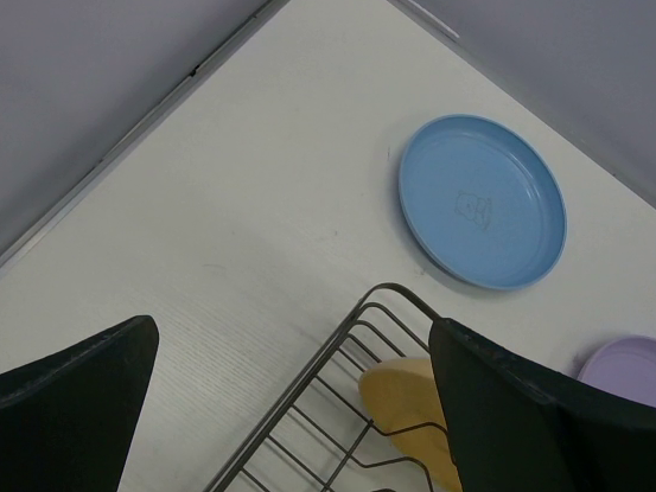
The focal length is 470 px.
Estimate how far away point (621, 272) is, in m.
0.533
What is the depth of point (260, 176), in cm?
44.5
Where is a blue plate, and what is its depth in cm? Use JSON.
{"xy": [479, 196], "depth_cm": 50.5}
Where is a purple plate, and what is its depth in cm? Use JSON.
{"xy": [641, 370], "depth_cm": 49.1}
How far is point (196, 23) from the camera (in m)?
0.455
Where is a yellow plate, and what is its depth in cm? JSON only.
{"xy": [399, 389], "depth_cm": 31.5}
